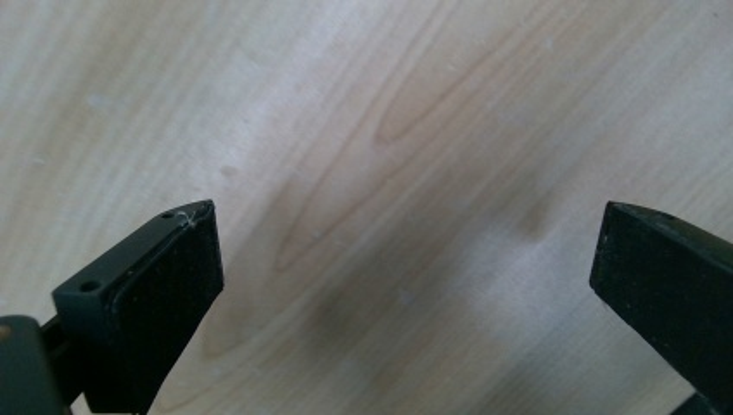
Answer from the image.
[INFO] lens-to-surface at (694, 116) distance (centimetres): 10.4
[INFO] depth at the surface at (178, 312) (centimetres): 7.2
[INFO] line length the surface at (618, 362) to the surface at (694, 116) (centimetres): 7.7
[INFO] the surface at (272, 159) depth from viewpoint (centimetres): 11.1
